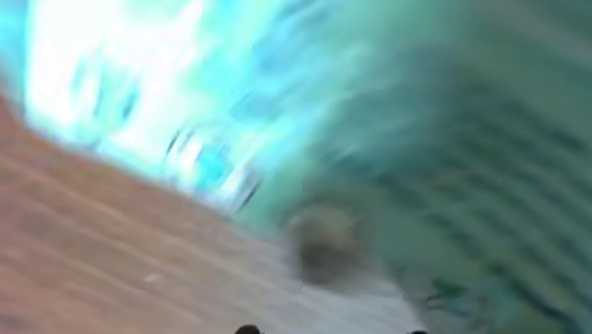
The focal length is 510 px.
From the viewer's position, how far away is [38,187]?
0.408ft

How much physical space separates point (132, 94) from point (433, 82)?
0.188ft

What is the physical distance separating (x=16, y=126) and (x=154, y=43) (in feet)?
0.147

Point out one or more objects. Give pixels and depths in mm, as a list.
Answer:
- teal packet [509, 110]: 73 mm

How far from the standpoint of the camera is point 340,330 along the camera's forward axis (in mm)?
111

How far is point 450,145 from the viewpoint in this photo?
0.260 ft

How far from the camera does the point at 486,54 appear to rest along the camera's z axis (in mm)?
71

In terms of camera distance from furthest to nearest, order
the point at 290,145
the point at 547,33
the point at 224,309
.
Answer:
the point at 224,309
the point at 290,145
the point at 547,33

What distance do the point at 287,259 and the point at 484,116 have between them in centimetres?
5.1

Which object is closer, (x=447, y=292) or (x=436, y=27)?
(x=436, y=27)

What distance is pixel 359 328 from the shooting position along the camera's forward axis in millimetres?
109

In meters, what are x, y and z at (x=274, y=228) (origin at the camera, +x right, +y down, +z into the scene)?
(-0.004, 0.012, 0.103)

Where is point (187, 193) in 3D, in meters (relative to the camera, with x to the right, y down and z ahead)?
(-0.022, 0.005, 0.108)

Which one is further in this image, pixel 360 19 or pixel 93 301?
pixel 93 301

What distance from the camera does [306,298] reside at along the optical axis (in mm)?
110

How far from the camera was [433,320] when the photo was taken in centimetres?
9.9

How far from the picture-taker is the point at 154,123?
4.00 inches

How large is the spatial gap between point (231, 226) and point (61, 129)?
41mm
